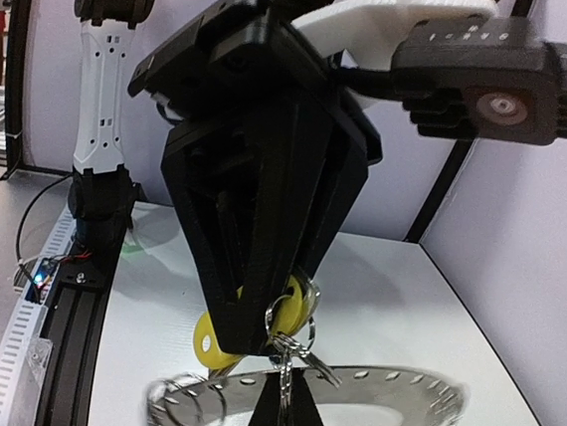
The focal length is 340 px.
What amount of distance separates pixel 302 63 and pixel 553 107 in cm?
7.3

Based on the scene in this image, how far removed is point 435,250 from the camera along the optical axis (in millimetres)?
843

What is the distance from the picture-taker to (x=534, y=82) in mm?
63

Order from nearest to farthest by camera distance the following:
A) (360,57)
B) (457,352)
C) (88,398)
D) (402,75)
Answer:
(402,75), (360,57), (88,398), (457,352)

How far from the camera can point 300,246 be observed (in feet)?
0.35

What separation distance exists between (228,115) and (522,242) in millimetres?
728

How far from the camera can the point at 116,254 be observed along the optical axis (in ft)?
1.61

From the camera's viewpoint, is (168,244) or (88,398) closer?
(88,398)

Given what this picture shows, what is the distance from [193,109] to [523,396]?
742 mm

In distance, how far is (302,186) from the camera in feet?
0.32

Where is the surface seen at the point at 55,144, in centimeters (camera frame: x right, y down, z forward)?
(-47.1, -14.1, 58.5)

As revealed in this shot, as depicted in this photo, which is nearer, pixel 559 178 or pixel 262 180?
pixel 262 180

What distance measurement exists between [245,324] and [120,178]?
15.29 inches

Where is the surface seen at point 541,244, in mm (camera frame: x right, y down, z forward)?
(528, 63, 557)

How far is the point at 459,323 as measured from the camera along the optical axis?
615 mm

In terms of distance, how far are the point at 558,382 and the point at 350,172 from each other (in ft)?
2.22

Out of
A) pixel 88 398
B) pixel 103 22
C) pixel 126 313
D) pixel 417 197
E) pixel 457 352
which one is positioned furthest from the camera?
pixel 417 197

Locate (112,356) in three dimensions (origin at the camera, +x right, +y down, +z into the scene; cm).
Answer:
(-20.4, 17.1, 34.8)

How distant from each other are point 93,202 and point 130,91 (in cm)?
34.8

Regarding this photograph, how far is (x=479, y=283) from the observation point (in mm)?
685

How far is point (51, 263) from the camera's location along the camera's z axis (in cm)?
42.4

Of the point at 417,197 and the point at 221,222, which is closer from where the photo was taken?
the point at 221,222

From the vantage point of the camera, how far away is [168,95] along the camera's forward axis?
4.36 inches
